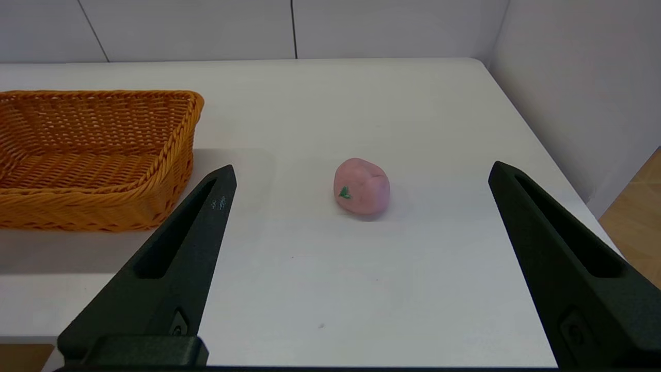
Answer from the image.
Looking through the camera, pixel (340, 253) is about 0.30 metres away.
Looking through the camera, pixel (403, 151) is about 0.42 metres away.
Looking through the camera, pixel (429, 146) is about 0.43 metres away.
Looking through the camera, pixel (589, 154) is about 0.39 metres away.
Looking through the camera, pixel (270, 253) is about 0.31 metres away.
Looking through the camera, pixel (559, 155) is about 0.44 metres away.
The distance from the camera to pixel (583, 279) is 0.07 metres.
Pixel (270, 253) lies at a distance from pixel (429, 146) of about 0.25 metres.
